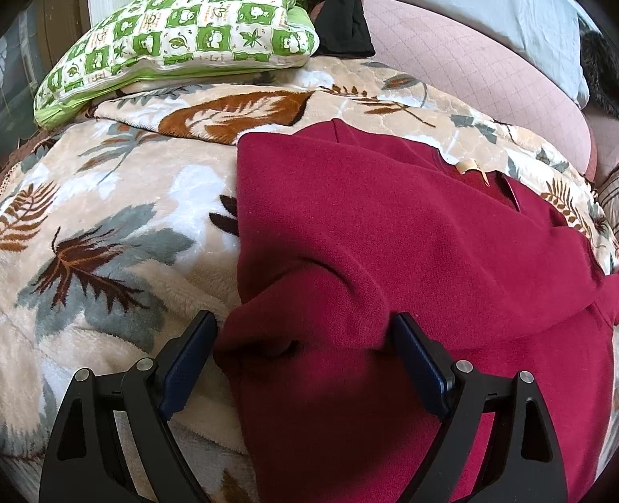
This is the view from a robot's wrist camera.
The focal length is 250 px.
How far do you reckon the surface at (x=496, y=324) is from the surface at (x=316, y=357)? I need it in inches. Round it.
4 in.
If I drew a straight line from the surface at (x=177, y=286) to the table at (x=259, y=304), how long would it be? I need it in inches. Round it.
Not visible.
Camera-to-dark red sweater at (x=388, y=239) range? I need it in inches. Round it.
5 in.
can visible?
No.
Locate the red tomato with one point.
Not in view.
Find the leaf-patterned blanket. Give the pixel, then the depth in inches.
(x=107, y=231), 5 in
